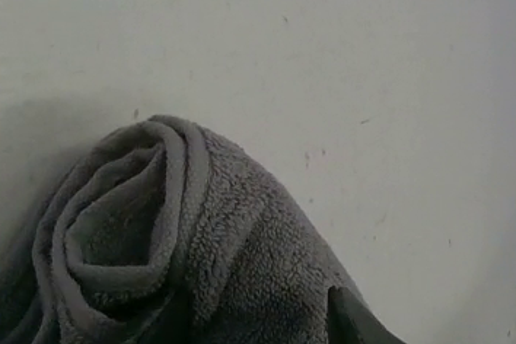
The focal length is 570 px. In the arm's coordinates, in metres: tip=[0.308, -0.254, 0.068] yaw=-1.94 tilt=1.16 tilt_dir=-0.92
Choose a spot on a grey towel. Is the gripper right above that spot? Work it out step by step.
Grey towel: pixel (166, 207)
Where the gripper would land: (259, 295)
Error right in the image ≈ -0.022 m
Error up in the image ≈ 0.023 m
Image right, in the arm's axes = (cos(yaw), sin(yaw)) = (cos(-1.94), sin(-1.94)) = (-0.361, -0.933)
Image up, in the arm's axes = (-sin(yaw), cos(yaw)) = (0.933, -0.361)
Move = error right × image right + error up × image up = -0.022 × (-0.361, -0.933) + 0.023 × (0.933, -0.361) = (0.029, 0.012) m
New position = tip + move = (0.308, -0.254) + (0.029, 0.012) = (0.337, -0.242) m
Distance to move = √(0.029² + 0.012²) = 0.031 m
Lined up (within 0.02 m)? 0.031 ≥ 0.02, so no
